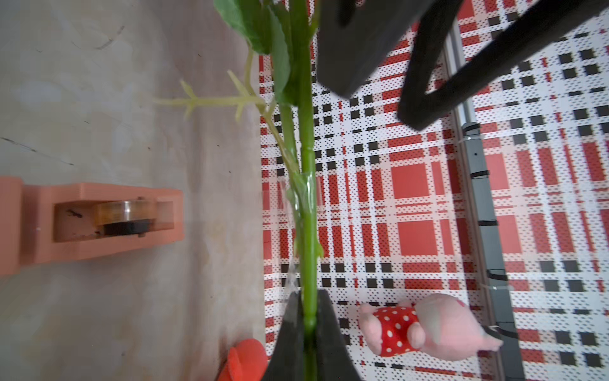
Prompt: Where along the depth axis is the point at (x=75, y=243), counting from the camera in inches? Digits only.
Response: 5.1

Prompt: please estimate depth for the point at (x=332, y=48)
In inches, please. Digits only.
Response: 2.5

Prompt: Depth estimate for the point at (x=127, y=203), please. In inches, please. Digits only.
Response: 6.0

Prompt: Q: distance between the point at (x=477, y=303) and the point at (x=194, y=201) in inches? Digits only.
Response: 20.8

Prompt: I need to know if the point at (x=194, y=201) is closer than 20 inches to the camera.
Response: Yes

Prompt: What's the z-distance of the point at (x=138, y=308) from the camera in inches? Digits only.
Response: 8.2

Prompt: Guess how far the point at (x=477, y=303) is from the lens. In inches, please. Digits only.
Response: 16.0

Prompt: From this vantage point, how far off is the point at (x=79, y=209) in inches? Digits only.
Response: 5.8

